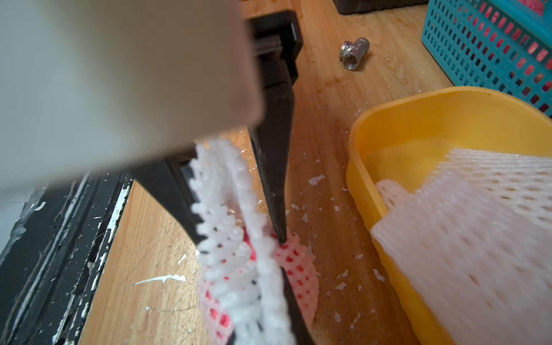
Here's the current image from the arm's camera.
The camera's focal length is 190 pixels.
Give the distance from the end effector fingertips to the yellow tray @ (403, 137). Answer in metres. 0.210 m
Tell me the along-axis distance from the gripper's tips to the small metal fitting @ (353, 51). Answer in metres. 0.273 m
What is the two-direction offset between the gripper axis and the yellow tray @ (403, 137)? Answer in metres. 0.148 m to the right, 0.020 m up
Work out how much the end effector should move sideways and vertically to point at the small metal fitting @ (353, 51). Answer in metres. 0.123 m to the right, 0.105 m up
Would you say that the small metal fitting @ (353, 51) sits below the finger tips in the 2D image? no
